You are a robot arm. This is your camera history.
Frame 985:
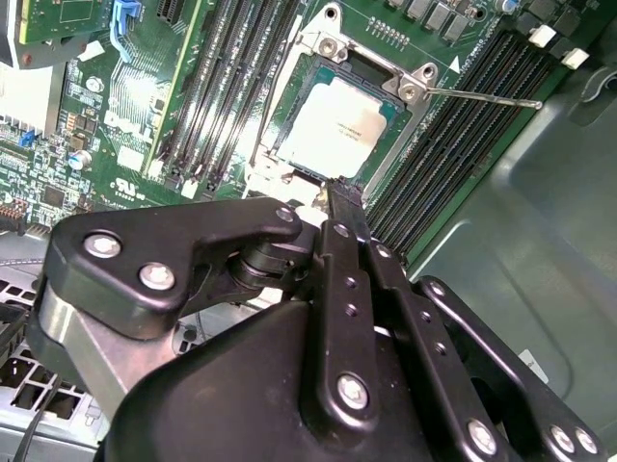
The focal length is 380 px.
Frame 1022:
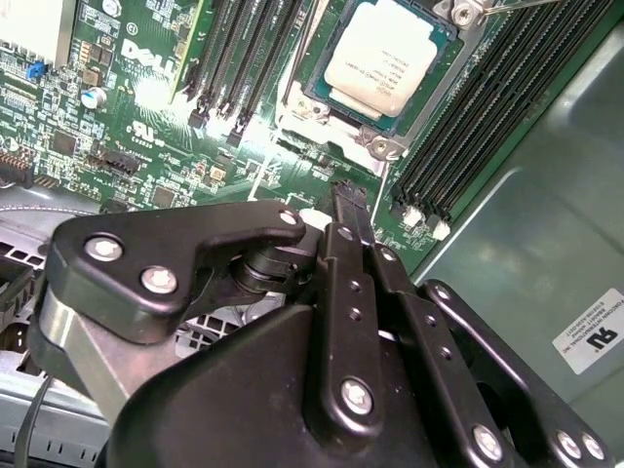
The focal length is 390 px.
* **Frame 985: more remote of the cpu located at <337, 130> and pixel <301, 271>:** the cpu located at <337, 130>
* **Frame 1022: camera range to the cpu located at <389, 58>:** 18 cm
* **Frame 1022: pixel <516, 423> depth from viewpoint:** 9 cm
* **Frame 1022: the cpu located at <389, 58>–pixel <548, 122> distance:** 9 cm
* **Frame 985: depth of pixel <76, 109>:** 20 cm
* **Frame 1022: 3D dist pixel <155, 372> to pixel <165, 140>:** 17 cm
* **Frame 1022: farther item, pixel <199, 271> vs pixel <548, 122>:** pixel <548, 122>
